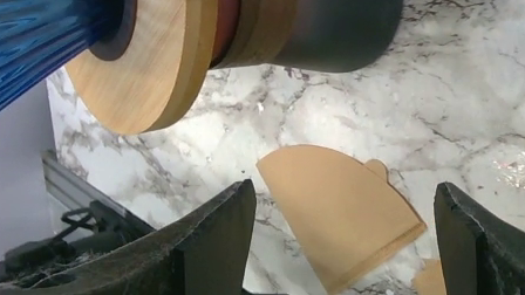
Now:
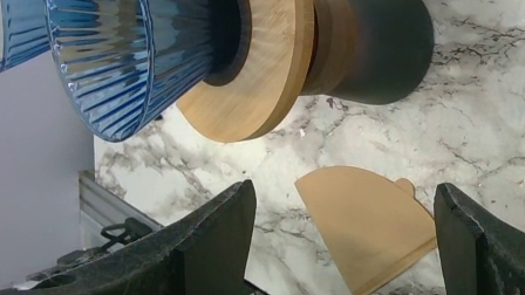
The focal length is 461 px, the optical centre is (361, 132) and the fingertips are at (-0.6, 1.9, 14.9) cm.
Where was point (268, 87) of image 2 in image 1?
[163, 61]
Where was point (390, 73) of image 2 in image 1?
[350, 33]
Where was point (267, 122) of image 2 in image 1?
[170, 107]
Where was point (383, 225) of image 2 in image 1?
[354, 213]
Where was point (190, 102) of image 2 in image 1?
[85, 82]
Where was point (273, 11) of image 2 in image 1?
out of view
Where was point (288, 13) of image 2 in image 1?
out of view
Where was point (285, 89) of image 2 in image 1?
[183, 64]
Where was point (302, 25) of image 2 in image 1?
out of view
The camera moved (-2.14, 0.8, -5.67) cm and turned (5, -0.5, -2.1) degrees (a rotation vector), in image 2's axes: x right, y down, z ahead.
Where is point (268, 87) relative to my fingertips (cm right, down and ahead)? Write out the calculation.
In image 1: (163, 61)
Lens distortion: small
With the camera's turn undone = (163, 61) rotated by (-5, 0.5, 2.1) degrees = (172, 95)
Shift in x = 172 - 268 = -96 px
Pixels from centre = 172 - 361 = -189 px
Depth = (focal length * move right - pixels from centre * move ahead) / shift = (461 * (-2.14) - (-189) * (-5.67)) / (-96) = (-986.54 - 1071.63) / (-96) = -2058.17 / (-96) = 21.4 cm
Right of the camera = (x - centre x) * depth / focal length = (268 - 361) * 21.4 / 461 = -4.3 cm
Down from the camera = (y - centre y) * depth / focal length = (87 - 132) * 21.4 / 461 = -2.1 cm
Offset = (right, down, depth) - fingertips = (-4.3, -2.1, 21.4) - (-0.6, 1.9, 14.9) = (-3.7, -4.0, 6.5) cm
Between the fingers? no
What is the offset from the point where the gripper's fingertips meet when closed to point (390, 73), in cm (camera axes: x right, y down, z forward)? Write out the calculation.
In image 1: (350, 33)
Lens distortion: small
With the camera's turn undone = (350, 33) rotated by (-5, 0.5, 2.1) degrees = (357, 74)
Shift in x = 357 - 390 = -33 px
Pixels from centre = 357 - 361 = -4 px
Depth = (focal length * move right - pixels from centre * move ahead) / shift = (461 * (-2.14) - (-4) * (-5.67)) / (-33) = (-986.54 - 22.68) / (-33) = -1009.22 / (-33) = 30.6 cm
Right of the camera = (x - centre x) * depth / focal length = (390 - 361) * 30.6 / 461 = 1.9 cm
Down from the camera = (y - centre y) * depth / focal length = (73 - 132) * 30.6 / 461 = -3.9 cm
Offset = (right, down, depth) - fingertips = (1.9, -3.9, 30.6) - (-0.6, 1.9, 14.9) = (2.5, -5.8, 15.7) cm
Between the fingers? no
